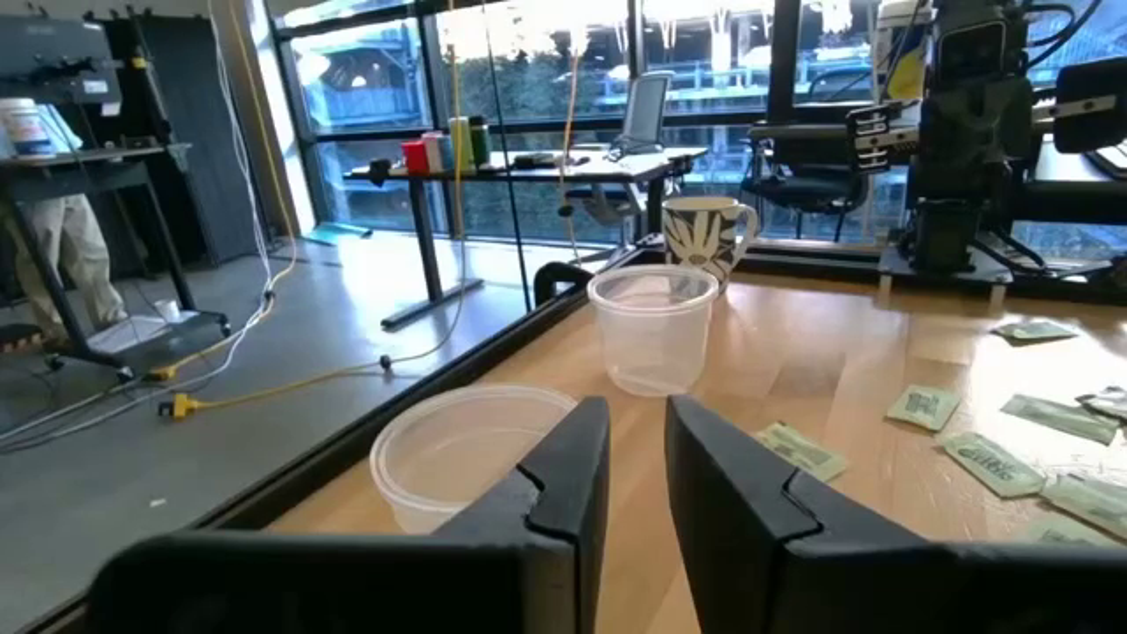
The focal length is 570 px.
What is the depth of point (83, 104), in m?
2.480
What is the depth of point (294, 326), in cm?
315.6
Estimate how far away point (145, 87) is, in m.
2.642
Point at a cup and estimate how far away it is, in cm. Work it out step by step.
Location: (698, 222)
Edge pixels: (664, 210), (743, 253)
Apparent size = sqrt((743 - 664)^2 + (253 - 210)^2) = 90 px
Real size: about 10.5 cm
Distance = focal length * real size / apparent size = 570 * 10.5 / 90 = 66.5 cm
